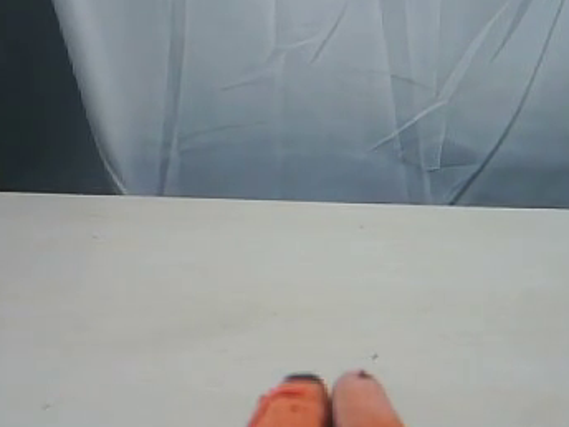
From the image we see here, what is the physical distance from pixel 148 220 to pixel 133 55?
16.6 centimetres

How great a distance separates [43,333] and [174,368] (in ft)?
0.302

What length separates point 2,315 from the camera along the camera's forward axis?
534mm

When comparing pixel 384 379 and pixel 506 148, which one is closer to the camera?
pixel 384 379

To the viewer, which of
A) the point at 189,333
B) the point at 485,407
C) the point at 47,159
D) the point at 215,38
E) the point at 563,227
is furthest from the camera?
the point at 47,159

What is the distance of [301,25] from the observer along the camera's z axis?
732mm

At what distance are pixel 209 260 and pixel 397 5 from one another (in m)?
0.293

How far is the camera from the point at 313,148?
781mm

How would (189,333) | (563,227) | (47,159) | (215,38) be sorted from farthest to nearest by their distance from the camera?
(47,159)
(215,38)
(563,227)
(189,333)

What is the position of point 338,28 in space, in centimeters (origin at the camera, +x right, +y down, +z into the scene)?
(4.9, -16.6, 73.2)

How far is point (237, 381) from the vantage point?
474mm

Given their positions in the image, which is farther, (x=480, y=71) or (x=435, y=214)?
(x=480, y=71)

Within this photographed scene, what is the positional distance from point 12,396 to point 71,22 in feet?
1.256

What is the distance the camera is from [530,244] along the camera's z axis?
2.123ft

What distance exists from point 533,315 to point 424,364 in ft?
0.338

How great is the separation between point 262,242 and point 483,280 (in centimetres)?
17.2

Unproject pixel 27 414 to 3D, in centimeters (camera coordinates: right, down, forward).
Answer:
(-13.7, 10.8, 44.5)

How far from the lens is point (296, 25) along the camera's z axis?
2.401 ft

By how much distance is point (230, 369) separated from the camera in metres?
0.484

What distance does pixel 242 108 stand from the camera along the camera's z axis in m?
0.762

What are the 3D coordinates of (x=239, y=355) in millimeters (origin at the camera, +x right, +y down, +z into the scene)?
(-28, 86, 498)

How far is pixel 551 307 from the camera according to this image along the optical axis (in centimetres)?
55.9

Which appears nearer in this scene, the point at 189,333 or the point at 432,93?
the point at 189,333
